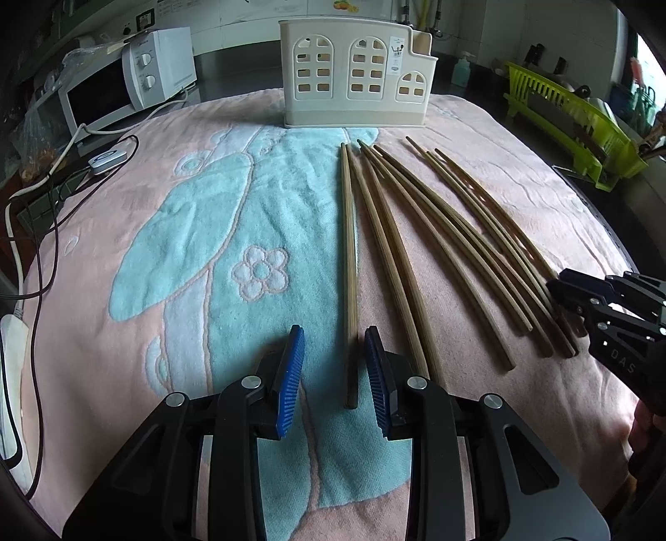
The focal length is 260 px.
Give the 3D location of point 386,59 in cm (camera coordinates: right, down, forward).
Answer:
(5.9, -24.2, 21.9)

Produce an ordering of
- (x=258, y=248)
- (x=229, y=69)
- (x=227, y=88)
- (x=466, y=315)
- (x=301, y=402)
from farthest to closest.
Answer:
(x=229, y=69) → (x=227, y=88) → (x=258, y=248) → (x=466, y=315) → (x=301, y=402)

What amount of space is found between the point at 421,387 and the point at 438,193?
18.1 centimetres

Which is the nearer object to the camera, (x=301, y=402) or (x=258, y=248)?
(x=301, y=402)

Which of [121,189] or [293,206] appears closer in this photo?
[293,206]

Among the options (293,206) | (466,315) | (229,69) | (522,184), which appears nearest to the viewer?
(466,315)

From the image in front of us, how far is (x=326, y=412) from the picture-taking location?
0.11 meters

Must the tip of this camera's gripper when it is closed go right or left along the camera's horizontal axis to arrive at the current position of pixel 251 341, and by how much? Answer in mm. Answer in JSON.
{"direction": "left", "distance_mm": 44}

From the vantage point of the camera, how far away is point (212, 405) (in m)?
0.07

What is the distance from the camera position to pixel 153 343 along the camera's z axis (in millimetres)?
118

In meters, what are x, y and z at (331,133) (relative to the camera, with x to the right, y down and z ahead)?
(-0.005, -0.158, 0.270)

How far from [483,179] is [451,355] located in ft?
0.66

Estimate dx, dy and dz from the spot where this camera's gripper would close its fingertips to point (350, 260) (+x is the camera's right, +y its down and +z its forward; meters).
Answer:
(0.009, -0.040, 0.026)

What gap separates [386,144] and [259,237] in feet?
0.60

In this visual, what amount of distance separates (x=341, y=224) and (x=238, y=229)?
0.07m

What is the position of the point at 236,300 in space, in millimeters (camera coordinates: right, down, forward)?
(-57, 18, 140)

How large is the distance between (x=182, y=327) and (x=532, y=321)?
21.8 cm

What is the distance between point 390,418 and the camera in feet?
0.21

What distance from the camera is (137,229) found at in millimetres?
171

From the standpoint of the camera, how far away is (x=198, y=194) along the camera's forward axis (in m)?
0.20

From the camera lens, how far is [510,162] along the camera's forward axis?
10.54 inches

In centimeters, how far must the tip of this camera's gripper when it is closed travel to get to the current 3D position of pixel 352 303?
2.0

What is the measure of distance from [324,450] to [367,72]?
0.34 meters

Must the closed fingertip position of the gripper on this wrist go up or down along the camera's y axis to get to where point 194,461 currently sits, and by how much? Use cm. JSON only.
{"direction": "down", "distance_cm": 1.9}

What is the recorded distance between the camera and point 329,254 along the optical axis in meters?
0.16

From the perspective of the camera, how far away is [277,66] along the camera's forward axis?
745 mm

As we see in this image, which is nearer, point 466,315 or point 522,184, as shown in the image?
point 466,315
